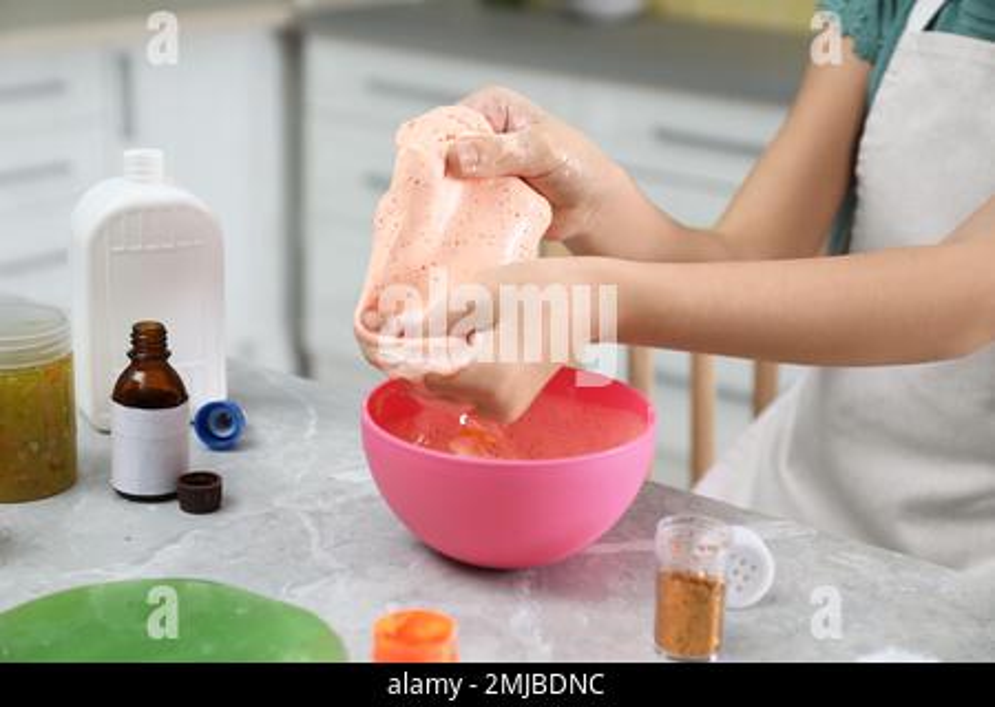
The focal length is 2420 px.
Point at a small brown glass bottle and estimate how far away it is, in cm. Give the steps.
Position in the image: (149, 420)
Edges: (147, 500), (151, 323)
Apparent span = √((151 − 147)² + (500 − 323)²) = 177 px
Actual span ≈ 10.2 cm
Distance from the camera = focal length × actual span ÷ apparent span = 2420 × 10.2 ÷ 177 = 139.5 cm
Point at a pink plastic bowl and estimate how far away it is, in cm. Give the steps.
Position in the image: (511, 487)
Edges: (383, 496), (644, 478)
Apparent span = √((644 − 383)² + (496 − 478)²) = 262 px
Actual span ≈ 13.9 cm
Distance from the camera = focal length × actual span ÷ apparent span = 2420 × 13.9 ÷ 262 = 128.4 cm
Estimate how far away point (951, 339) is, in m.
1.39
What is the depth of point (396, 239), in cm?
131.3
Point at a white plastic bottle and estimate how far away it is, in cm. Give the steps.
Position in the image: (144, 281)
Edges: (109, 427), (142, 151)
Apparent span = √((142 − 109)² + (427 − 151)²) = 278 px
Actual span ≈ 16.9 cm
Distance from the camera = focal length × actual span ÷ apparent span = 2420 × 16.9 ÷ 278 = 147.1 cm
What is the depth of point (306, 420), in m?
1.53
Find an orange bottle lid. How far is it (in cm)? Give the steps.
Position in the image: (414, 637)
Edges: (374, 639), (454, 637)
Apparent span = √((454 − 374)² + (639 − 637)²) = 80 px
Actual span ≈ 4.0 cm
Distance from the camera = focal length × actual span ÷ apparent span = 2420 × 4.0 ÷ 80 = 121.0 cm
